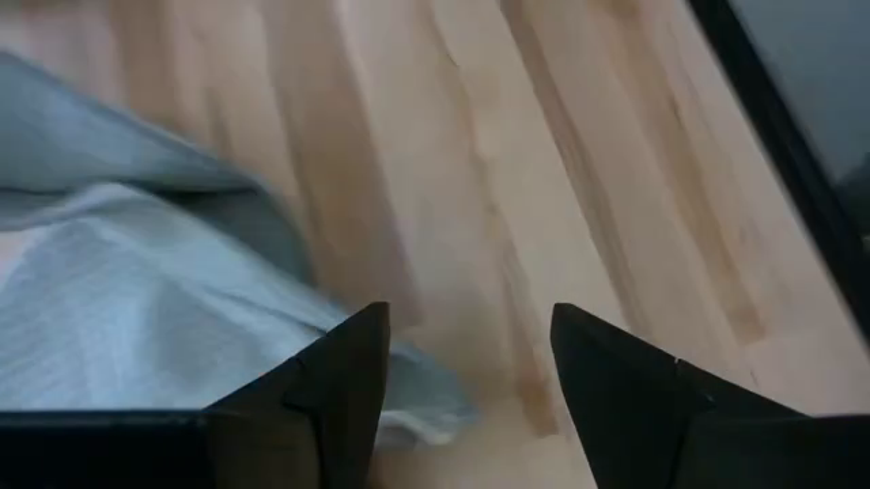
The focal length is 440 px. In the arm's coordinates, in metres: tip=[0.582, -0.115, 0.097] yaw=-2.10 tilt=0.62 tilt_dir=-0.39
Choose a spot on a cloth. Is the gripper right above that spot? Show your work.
Cloth: at (123, 313)
Going straight down, the gripper lands at: (482, 345)
Gap right in the picture ≈ -0.168 m
Gap up in the picture ≈ 0.014 m
Picture right, in the arm's axes = (cos(yaw), sin(yaw)) = (cos(-2.10), sin(-2.10)) = (-0.505, -0.863)
Picture up, in the arm's axes = (-sin(yaw), cos(yaw)) = (0.863, -0.505)
Move = gap right · picture right + gap up · picture up = -0.168 · (-0.505, -0.863) + 0.014 · (0.863, -0.505) = (0.097, 0.138) m
Target = tip + move = (0.582, -0.115) + (0.097, 0.138) = (0.679, 0.023) m
Distance to move = √(0.097² + 0.138²) = 0.169 m
Lined up (within 0.02 m)? 0.169 ≥ 0.02, so no
